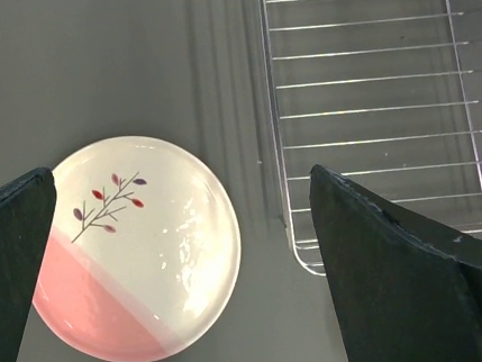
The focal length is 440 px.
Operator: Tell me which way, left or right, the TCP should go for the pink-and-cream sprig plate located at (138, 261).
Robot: left
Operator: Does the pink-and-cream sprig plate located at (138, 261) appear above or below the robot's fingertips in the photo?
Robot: below
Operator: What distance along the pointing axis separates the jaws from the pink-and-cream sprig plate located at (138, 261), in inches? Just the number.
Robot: 3.4
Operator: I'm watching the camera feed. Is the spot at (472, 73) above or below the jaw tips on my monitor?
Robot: above
